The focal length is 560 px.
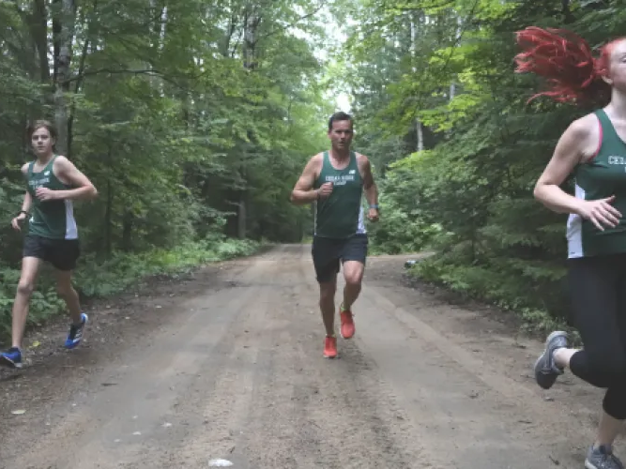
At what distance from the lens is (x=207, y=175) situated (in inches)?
1062

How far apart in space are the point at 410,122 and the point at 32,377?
32.0ft

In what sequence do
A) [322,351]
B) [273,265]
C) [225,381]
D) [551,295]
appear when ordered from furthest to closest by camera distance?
[273,265], [551,295], [322,351], [225,381]

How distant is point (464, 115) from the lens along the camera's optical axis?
1129 cm

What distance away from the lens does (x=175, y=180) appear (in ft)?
50.2

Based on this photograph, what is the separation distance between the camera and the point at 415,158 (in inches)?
553

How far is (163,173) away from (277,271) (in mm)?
4114

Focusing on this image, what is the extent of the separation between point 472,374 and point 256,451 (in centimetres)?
231

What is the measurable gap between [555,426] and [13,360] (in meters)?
4.16

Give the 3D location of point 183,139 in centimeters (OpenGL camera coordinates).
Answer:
(-291, 214, -1251)

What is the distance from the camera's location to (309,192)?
486 cm

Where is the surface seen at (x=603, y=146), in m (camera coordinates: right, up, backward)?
(1.35, 0.41, -2.61)

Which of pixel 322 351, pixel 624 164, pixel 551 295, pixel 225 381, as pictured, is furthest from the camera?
pixel 551 295

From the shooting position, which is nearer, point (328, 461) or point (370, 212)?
point (328, 461)

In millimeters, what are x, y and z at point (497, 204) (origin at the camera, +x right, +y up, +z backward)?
(2321, 383, -7026)

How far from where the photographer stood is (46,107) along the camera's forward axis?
8.09 meters

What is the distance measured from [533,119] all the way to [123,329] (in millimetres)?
5496

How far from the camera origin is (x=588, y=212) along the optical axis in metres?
2.48

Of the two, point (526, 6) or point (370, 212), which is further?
point (526, 6)

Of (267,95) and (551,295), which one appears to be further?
(267,95)

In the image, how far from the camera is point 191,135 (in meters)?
13.7

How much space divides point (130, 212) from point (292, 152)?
17.2 m

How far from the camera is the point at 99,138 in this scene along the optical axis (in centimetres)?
1071
